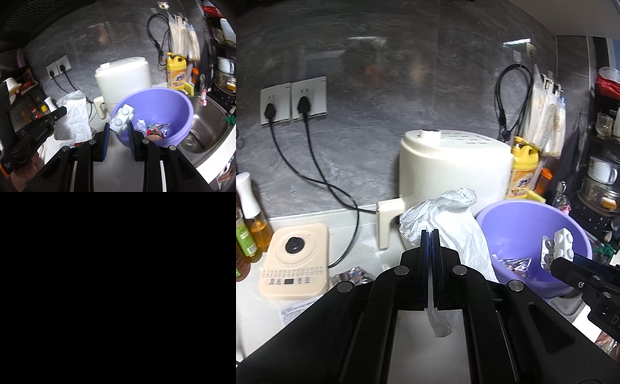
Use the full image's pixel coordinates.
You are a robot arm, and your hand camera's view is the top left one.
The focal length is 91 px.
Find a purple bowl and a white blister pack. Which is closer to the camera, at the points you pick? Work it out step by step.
Purple bowl: pixel (169, 103), depth: about 24.2 cm
White blister pack: pixel (124, 118), depth: about 12.6 cm
Depths: 12.6 < 24.2
Closer: white blister pack
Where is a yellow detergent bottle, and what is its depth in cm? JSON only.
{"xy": [176, 72], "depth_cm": 42.1}
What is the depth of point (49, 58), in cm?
38.8
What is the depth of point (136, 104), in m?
0.281
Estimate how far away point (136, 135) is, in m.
0.091
